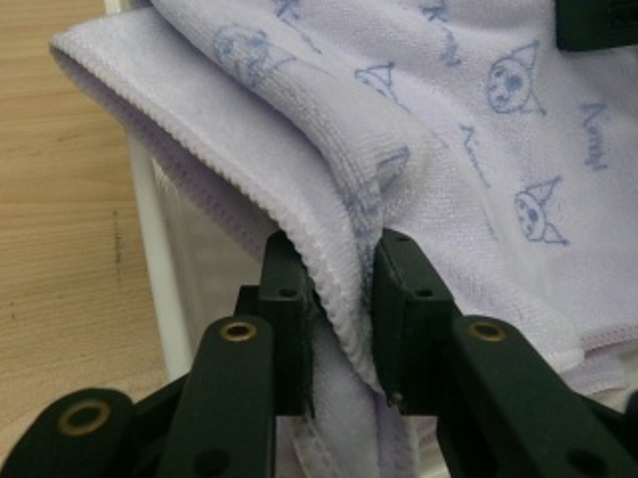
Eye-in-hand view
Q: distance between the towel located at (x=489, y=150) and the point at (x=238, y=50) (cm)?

11.0 cm

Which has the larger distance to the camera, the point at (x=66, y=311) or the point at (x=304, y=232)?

the point at (x=66, y=311)

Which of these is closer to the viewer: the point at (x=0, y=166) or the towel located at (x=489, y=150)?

the towel located at (x=489, y=150)

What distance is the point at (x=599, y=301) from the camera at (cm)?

16.5 cm

